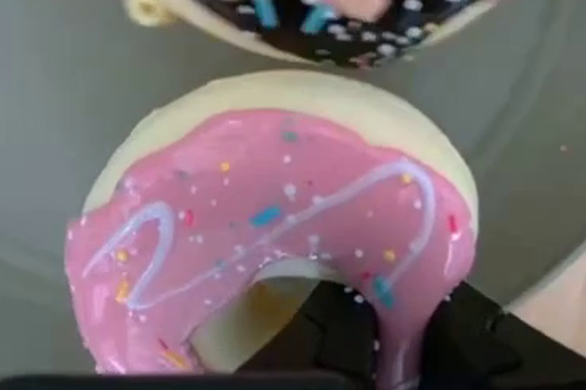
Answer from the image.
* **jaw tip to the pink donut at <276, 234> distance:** 4 centimetres.
